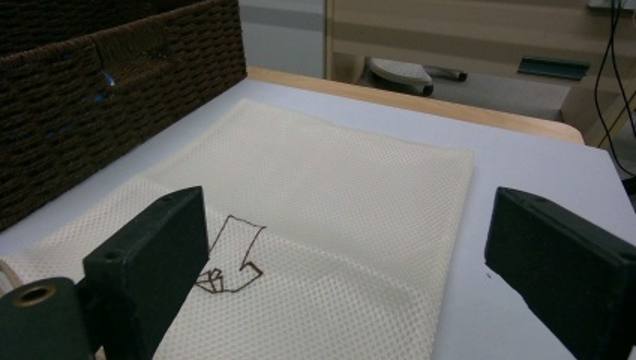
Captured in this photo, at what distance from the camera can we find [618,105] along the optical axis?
114.0 cm

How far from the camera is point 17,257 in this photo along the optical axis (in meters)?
0.228

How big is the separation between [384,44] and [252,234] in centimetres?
133.1

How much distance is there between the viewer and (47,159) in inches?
11.02

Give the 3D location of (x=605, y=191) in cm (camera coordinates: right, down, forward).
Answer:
(27.2, 1.0, 30.4)

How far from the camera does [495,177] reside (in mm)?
316

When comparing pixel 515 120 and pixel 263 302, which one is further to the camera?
pixel 515 120

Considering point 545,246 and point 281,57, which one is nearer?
point 545,246

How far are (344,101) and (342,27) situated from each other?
1.114 metres

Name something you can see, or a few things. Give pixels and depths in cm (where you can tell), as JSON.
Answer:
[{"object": "small brown emblem", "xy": [228, 258], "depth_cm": 23.6}, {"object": "cream mesh drawstring bag", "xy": [330, 195]}]

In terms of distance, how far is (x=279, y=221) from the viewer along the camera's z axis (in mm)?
267

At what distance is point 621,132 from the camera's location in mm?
1226

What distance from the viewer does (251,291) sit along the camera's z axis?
219 mm

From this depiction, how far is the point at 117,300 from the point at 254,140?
1.014 ft

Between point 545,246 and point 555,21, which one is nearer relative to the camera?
point 545,246

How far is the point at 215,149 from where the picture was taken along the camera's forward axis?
349 millimetres

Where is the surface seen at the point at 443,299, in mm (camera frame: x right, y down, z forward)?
(85, 79, 217)

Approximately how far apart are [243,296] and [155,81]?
0.268 metres
